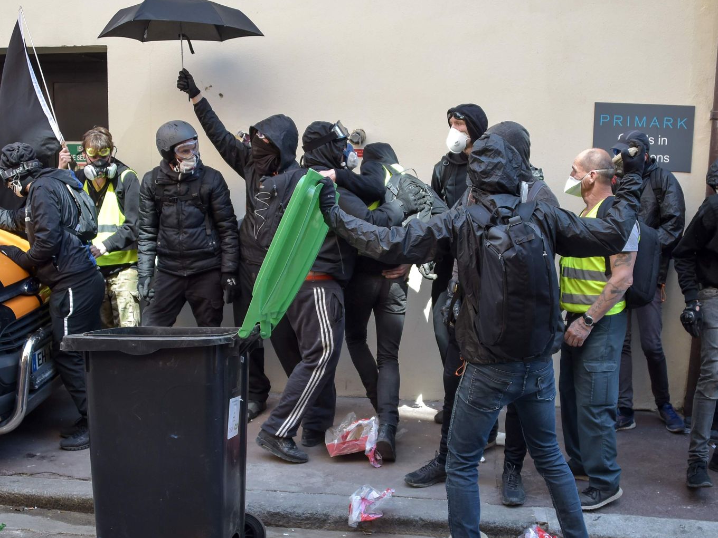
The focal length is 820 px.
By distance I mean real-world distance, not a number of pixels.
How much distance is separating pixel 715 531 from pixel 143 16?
460 cm

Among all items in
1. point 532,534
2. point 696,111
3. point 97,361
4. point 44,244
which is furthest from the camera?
point 696,111

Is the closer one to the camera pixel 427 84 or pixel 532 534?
pixel 532 534

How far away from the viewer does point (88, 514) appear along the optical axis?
4610 millimetres

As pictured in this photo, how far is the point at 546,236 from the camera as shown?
3.54 metres

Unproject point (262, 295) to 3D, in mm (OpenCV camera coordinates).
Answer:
(-439, 119, 3749)

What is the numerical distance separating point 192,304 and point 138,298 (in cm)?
64

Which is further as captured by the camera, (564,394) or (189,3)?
(189,3)

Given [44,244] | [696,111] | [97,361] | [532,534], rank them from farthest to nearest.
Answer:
[696,111], [44,244], [532,534], [97,361]

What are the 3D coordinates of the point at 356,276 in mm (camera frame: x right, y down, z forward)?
(-14, 45, 5189)

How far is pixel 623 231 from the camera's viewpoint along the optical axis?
11.8ft

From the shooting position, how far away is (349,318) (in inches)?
210

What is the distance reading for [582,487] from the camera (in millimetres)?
4740

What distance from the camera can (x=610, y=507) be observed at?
14.8 ft

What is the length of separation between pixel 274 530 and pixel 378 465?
0.88 m

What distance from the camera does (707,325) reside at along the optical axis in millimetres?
4788

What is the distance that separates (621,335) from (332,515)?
1.85 meters

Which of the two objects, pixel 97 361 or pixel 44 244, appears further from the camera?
pixel 44 244

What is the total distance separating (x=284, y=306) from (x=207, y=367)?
1.88ft

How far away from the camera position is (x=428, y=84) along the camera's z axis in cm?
607

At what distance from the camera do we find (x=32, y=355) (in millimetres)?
4920

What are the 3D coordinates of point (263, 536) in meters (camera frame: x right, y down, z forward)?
(-0.47, 1.31, 4.01)

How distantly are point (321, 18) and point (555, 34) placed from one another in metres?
1.73
